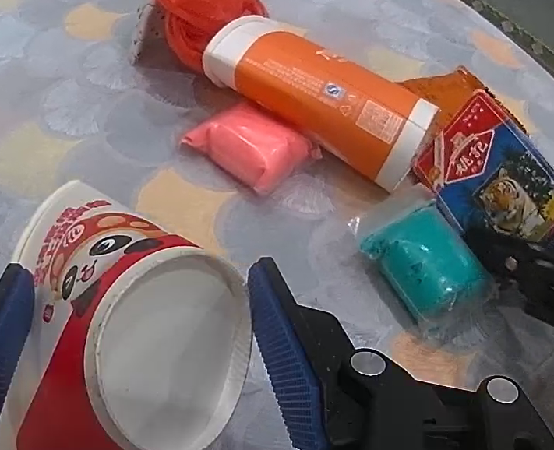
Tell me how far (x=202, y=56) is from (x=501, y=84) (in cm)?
26.1

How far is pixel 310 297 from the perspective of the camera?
0.711 ft

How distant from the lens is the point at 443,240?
0.697 feet

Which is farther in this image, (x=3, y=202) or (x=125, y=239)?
(x=3, y=202)

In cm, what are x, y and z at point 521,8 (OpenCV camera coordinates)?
(54.8, -41.2, 84.7)

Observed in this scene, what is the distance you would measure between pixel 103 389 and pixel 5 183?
7.13 inches

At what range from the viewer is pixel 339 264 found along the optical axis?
230 mm

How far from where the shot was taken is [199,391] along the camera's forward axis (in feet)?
0.36

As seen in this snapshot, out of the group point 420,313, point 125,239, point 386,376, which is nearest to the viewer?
point 386,376

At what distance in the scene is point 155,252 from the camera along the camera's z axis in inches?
4.05

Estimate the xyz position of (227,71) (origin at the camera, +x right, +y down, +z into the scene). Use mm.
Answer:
(-24, -78, 235)

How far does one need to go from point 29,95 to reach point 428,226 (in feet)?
0.80

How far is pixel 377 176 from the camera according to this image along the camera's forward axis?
0.24 m

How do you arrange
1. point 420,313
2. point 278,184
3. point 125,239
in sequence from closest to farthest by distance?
point 125,239
point 420,313
point 278,184

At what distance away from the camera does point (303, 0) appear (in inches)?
15.36

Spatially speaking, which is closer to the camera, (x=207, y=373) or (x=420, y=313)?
(x=207, y=373)

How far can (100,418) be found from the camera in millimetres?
89

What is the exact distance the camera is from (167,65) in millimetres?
302

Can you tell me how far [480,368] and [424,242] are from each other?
0.222 ft

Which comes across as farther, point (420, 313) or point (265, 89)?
point (265, 89)

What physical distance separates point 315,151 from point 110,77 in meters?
0.14

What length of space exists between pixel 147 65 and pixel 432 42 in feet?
0.80

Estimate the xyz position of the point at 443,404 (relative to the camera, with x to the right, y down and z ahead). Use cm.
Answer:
(3.2, 3.3, 8.1)
